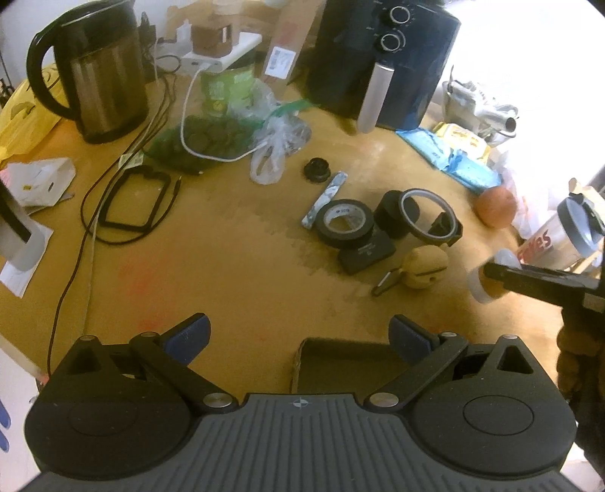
In terms of distance from the camera, does pixel (94, 72) exceed pixel (489, 234)?
=> Nope
Which is nearer to the camera, would you say: pixel (84, 98) or pixel (324, 75)?
=> Pixel (84, 98)
Pixel (207, 97) — depth?
=> Approx. 43.1 cm
30 cm: is pixel (373, 193) farther than that from the camera?
=> Yep
Camera distance of pixel (73, 154)?
=> Approx. 37.8 cm
Calculate the distance from pixel (324, 75) to pixel (373, 193).
=> Approx. 25.1 cm
Say how far pixel (207, 97) is from pixel (489, 234).
=> Approx. 56.6 cm
Can you estimate how far pixel (84, 98) is from pixel (94, 72)?
=> Approx. 5.3 cm
